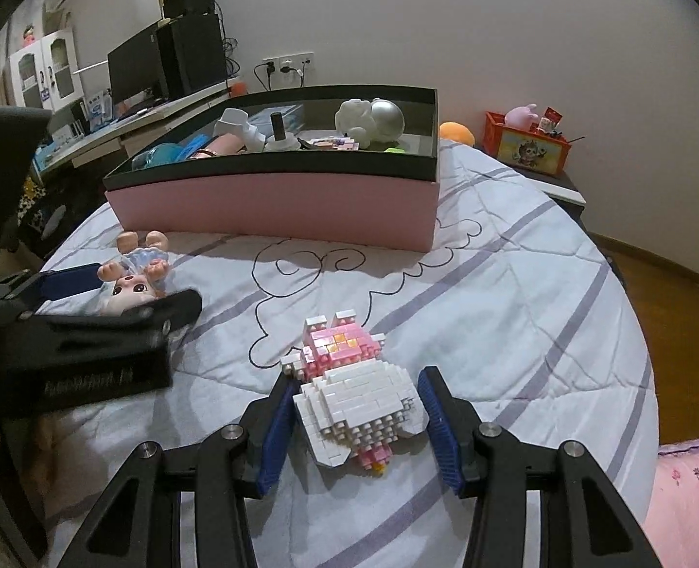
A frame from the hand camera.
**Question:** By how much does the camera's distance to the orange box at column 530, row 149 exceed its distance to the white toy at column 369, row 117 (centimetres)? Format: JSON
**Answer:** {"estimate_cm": 63.1}

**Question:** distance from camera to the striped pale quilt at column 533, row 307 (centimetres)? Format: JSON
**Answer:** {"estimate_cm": 13.3}

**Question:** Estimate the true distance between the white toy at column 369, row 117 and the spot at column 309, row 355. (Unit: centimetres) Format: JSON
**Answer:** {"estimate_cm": 22.9}

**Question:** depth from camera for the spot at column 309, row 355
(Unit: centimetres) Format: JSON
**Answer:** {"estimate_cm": 10.3}

